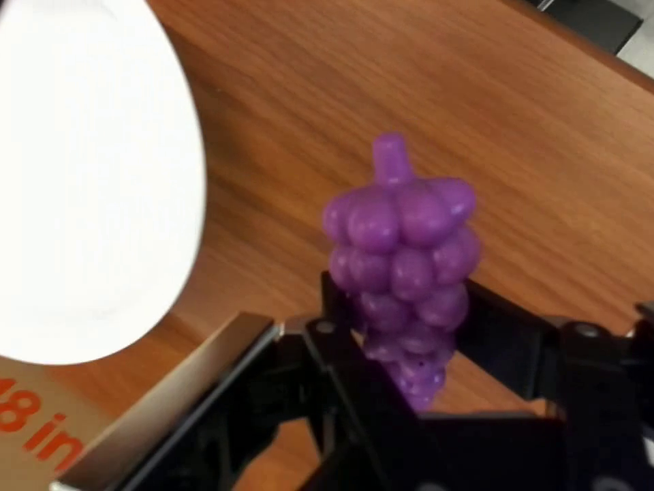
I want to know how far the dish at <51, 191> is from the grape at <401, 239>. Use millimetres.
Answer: Approximately 242 mm.
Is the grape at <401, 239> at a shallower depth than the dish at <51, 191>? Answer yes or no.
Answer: yes
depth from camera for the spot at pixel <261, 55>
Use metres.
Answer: Around 0.260 m.
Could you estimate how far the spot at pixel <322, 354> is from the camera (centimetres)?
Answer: It's 11.0 cm away.
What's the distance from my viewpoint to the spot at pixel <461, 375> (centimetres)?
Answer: Roughly 28.4 cm from the viewpoint.
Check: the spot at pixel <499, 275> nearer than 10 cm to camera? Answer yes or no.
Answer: no
